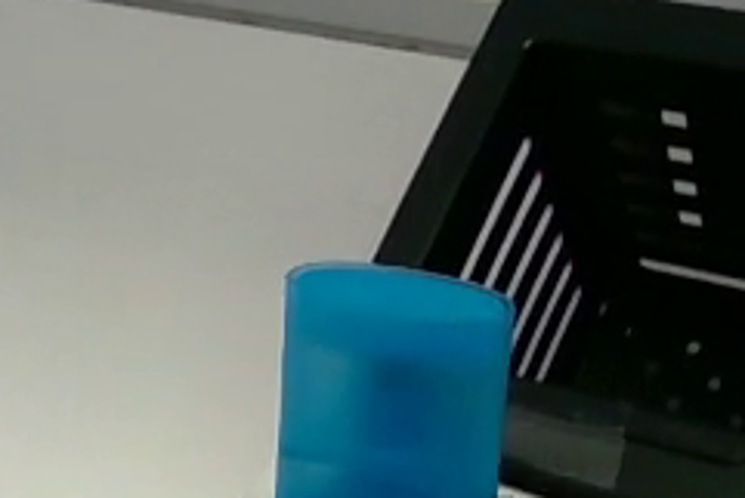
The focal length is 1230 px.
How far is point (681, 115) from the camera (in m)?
0.255
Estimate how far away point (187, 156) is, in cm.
44.4
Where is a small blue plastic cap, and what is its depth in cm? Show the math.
Position in the image: (400, 354)
Edge pixels: (281, 417), (503, 433)
Size in pixels = sqrt((503 - 281)^2 + (433 - 417)^2) = 223 px
Real size ≈ 2.4 cm
Depth = focal length * real size / size in pixels = 1230 * 2.4 / 223 = 13.2 cm
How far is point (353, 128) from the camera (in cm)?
43.0
